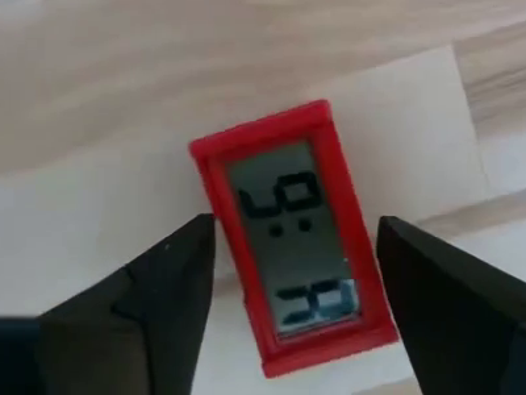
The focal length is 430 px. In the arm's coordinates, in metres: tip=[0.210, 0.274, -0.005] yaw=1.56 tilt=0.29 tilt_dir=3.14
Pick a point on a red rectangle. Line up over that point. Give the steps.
Red rectangle: pixel (295, 231)
Spot straight below the gripper: (297, 233)
Gap right in the image ≈ -0.002 m
Gap up in the image ≈ 0.003 m
Image right, in the arm's axes = (cos(yaw), sin(yaw)) = (cos(1.56), sin(1.56)) = (0.011, 1.000)
Image up, in the arm's axes = (-sin(yaw), cos(yaw)) = (-1.000, 0.011)
Move = gap right · image right + gap up · image up = -0.002 · (0.011, 1.000) + 0.003 · (-1.000, 0.011) = (-0.003, -0.002) m
Goal = tip + move = (0.210, 0.274) + (-0.003, -0.002) = (0.207, 0.272) m
Length of the move = √((-0.003)² + (-0.002)²) = 0.004 m
Lined up to begin with (within 0.02 m)? 0.004 < 0.02, so yes
